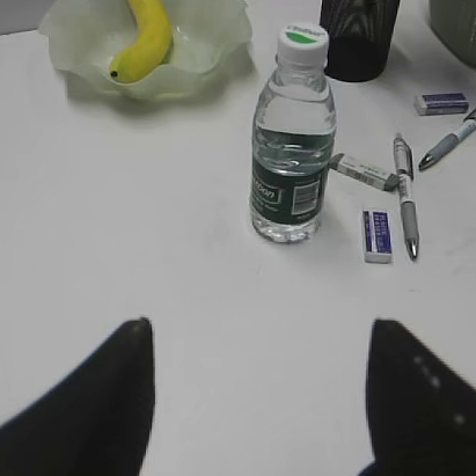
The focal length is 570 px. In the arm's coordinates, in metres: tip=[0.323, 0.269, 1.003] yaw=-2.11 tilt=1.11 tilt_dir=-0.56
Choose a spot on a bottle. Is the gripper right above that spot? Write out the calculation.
Bottle: at (294, 126)
Where the gripper would land: below the picture
Offset right in the picture ≈ 0.031 m
Offset up in the picture ≈ 0.234 m
Picture right, in the arm's axes = (cos(yaw), sin(yaw)) = (cos(-2.11), sin(-2.11)) = (-0.513, -0.858)
Picture up, in the arm's axes = (-sin(yaw), cos(yaw)) = (0.858, -0.513)
Move = offset right × picture right + offset up × picture up = 0.031 × (-0.513, -0.858) + 0.234 × (0.858, -0.513) = (0.185, -0.147) m
Target = tip + move = (0.323, 0.269) + (0.185, -0.147) = (0.508, 0.122) m
Length of the move = √(0.185² + (-0.147)²) = 0.236 m
Lined up (within 0.02 m)? 0.236 ≥ 0.02, so no
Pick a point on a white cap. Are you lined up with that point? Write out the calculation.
White cap: at (301, 42)
Where the gripper would land: below the picture
Offset right in the picture ≈ 0.030 m
Offset up in the picture ≈ 0.249 m
Picture right, in the arm's axes = (cos(yaw), sin(yaw)) = (cos(-2.11), sin(-2.11)) = (-0.513, -0.858)
Picture up, in the arm's axes = (-sin(yaw), cos(yaw)) = (0.858, -0.513)
Move = offset right × picture right + offset up × picture up = 0.030 × (-0.513, -0.858) + 0.249 × (0.858, -0.513) = (0.198, -0.153) m
Target = tip + move = (0.323, 0.269) + (0.198, -0.153) = (0.521, 0.116) m
Length of the move = √(0.198² + (-0.153)²) = 0.250 m
Lined up (within 0.02 m)? 0.250 ≥ 0.02, so no
